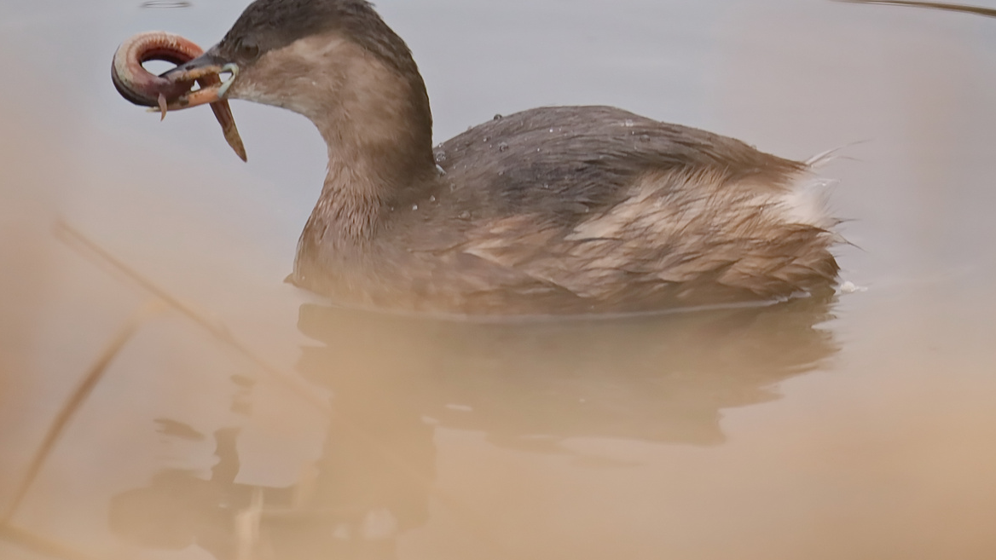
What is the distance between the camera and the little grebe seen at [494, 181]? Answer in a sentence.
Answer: The camera sees the little grebe seen at [494, 181] at a depth of 0.729 m.
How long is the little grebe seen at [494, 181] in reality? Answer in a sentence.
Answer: The estimated length of the little grebe seen at [494, 181] is 0.240 m.
